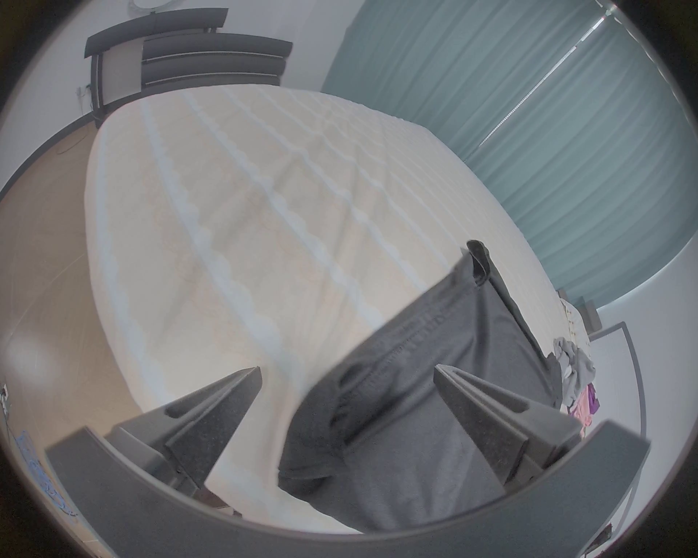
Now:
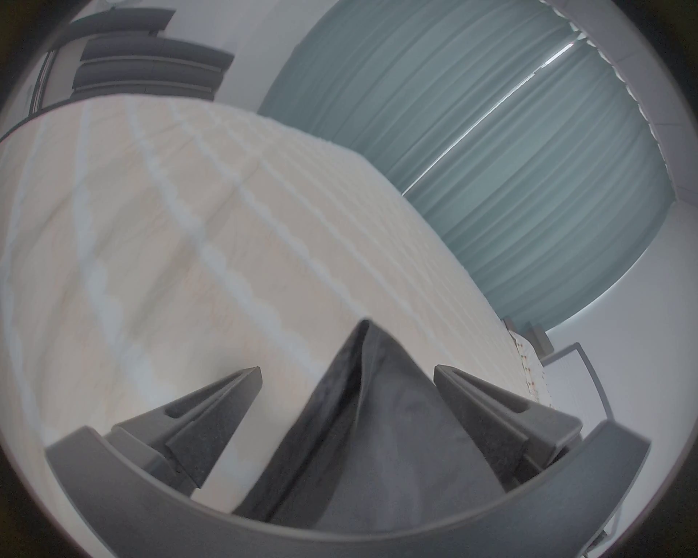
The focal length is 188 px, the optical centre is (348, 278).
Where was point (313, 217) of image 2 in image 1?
[420, 168]
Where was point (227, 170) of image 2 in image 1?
[376, 140]
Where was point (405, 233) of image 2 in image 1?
[469, 188]
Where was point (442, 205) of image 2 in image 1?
[501, 172]
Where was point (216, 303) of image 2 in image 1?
[404, 188]
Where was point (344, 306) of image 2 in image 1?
[443, 205]
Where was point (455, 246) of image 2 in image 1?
[514, 211]
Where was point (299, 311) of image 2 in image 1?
[428, 200]
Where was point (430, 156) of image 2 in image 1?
[489, 126]
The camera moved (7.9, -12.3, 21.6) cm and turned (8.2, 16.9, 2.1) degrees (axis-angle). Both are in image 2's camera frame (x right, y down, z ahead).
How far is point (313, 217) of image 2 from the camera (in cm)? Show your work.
In image 1: (420, 168)
Lens distortion: too large to triangulate
Depth ≈ 23.1 cm
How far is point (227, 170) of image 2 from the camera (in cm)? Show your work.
In image 1: (376, 140)
Lens distortion: too large to triangulate
Depth ≈ 17.3 cm
